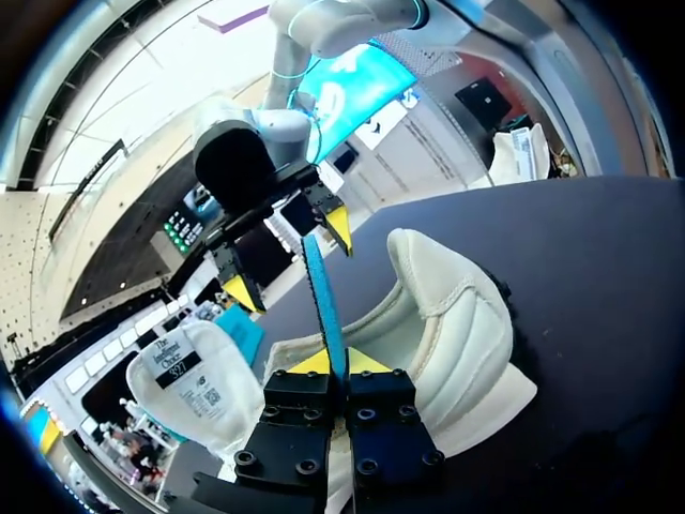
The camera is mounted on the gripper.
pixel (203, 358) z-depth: 11.9cm
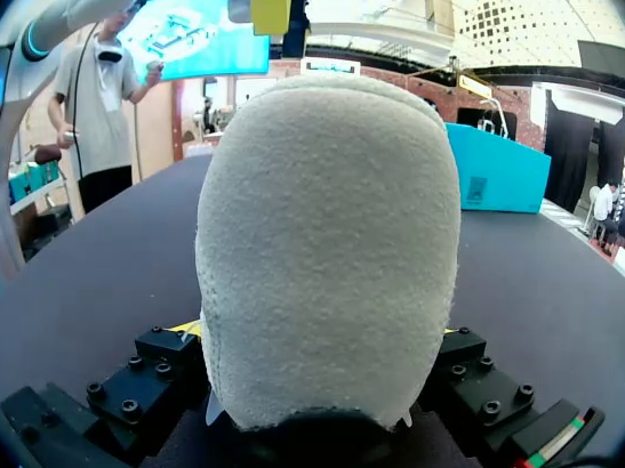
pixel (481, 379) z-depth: 5.0cm
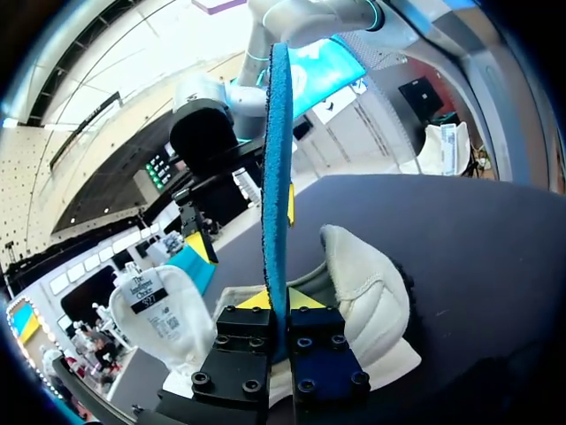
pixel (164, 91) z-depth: 374.9cm
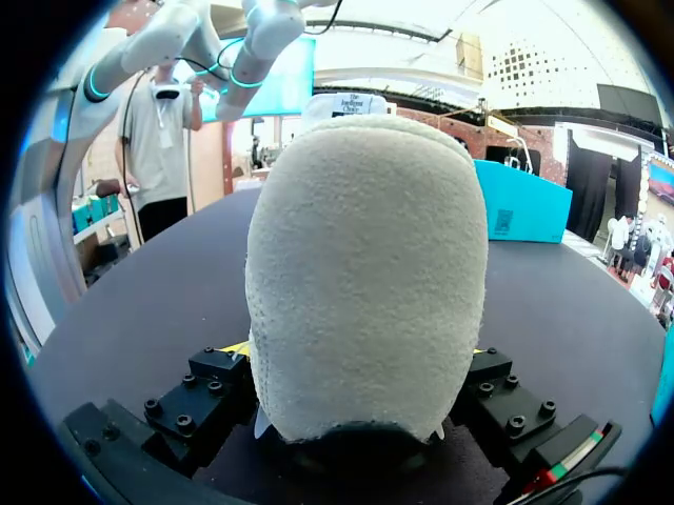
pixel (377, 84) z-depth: 456.1cm
